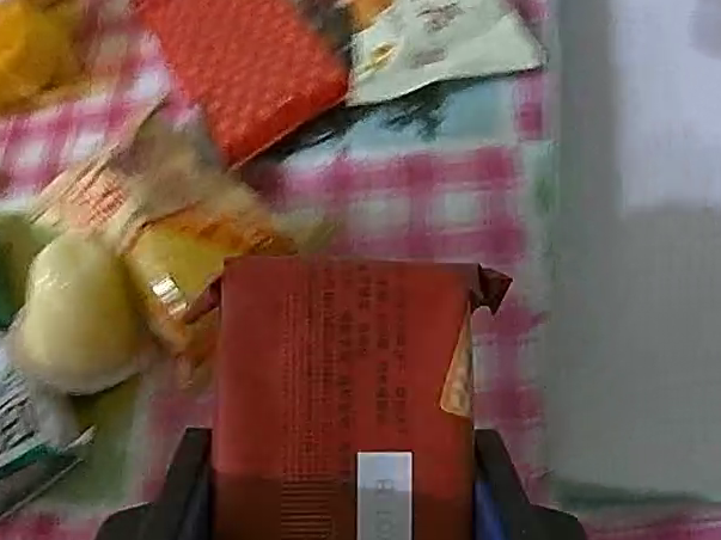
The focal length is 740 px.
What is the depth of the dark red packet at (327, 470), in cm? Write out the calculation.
Physical size ≈ 3.8 cm
Endpoints: (213, 465), (472, 477)
Apparent size = √((472 − 213)² + (477 − 465)²) = 259 px
Distance = focal length × physical size / apparent size = 740 × 3.8 / 259 = 10.9 cm
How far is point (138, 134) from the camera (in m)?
0.24
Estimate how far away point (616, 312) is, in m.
0.21
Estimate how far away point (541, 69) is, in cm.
25.0
